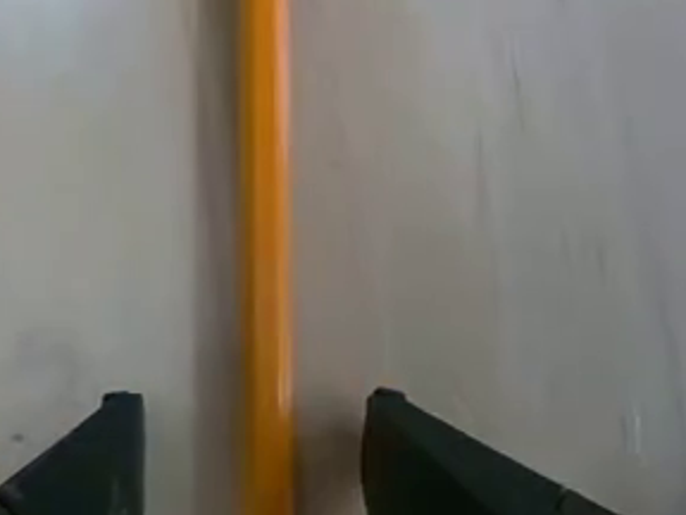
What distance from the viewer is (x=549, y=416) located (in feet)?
0.42

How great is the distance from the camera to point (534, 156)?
0.451ft

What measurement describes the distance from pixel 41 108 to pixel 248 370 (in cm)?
5.6

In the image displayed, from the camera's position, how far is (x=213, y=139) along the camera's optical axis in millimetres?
129

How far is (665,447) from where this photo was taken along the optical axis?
0.424 feet

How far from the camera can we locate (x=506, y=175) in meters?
0.14

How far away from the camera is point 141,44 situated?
0.13 m

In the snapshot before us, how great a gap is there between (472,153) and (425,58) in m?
0.02

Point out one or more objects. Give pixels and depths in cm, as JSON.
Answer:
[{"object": "orange pencil", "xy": [260, 213], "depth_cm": 12.2}]

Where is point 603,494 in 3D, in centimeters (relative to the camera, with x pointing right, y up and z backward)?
(3.9, -3.6, -12.6)

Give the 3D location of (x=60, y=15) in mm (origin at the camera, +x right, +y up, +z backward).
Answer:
(-49, 42, -130)

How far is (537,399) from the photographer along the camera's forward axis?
0.13 metres

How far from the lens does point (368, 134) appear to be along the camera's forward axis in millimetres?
134

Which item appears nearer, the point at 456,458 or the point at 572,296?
the point at 456,458

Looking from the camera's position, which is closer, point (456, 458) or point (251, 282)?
point (456, 458)

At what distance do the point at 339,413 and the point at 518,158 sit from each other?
52mm

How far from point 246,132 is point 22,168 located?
3.8 cm

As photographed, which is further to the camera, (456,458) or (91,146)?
(91,146)
